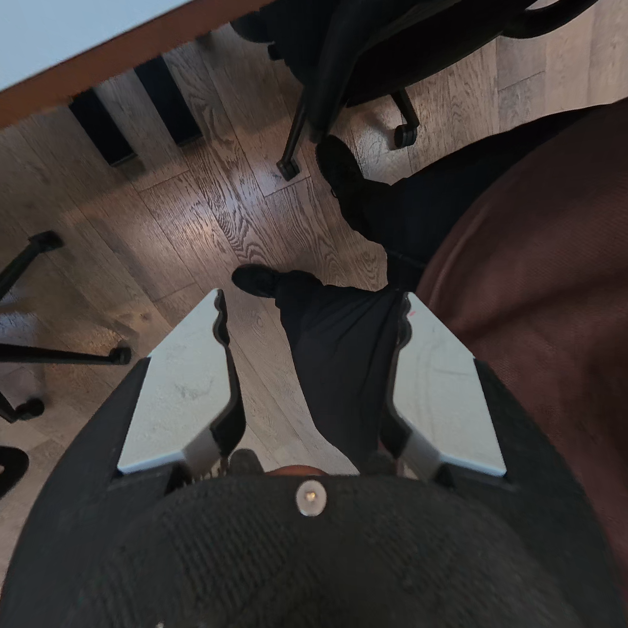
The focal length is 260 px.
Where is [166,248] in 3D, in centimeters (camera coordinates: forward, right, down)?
(84.7, -47.2, -21.0)

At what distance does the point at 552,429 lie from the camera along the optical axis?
132 millimetres

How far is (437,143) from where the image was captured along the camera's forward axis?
888 mm

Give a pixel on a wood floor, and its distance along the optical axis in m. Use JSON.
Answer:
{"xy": [190, 217], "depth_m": 0.825}

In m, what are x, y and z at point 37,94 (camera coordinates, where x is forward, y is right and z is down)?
(0.142, -0.149, -0.118)

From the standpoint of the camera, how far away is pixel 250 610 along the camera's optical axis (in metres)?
0.038

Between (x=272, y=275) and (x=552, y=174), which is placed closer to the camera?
(x=552, y=174)

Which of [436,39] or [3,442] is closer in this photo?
[436,39]

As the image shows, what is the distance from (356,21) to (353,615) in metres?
0.304

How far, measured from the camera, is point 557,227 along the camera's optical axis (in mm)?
156

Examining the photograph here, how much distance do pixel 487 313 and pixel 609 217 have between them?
0.074m

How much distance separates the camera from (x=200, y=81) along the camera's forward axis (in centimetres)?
69.8

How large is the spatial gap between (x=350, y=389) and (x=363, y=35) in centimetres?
31.3

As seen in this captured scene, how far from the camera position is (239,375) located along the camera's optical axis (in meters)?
1.098

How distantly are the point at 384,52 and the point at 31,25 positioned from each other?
1.272 feet

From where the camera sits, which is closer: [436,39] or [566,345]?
[566,345]

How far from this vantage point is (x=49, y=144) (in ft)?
2.258

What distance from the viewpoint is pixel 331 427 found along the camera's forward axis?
32.7cm
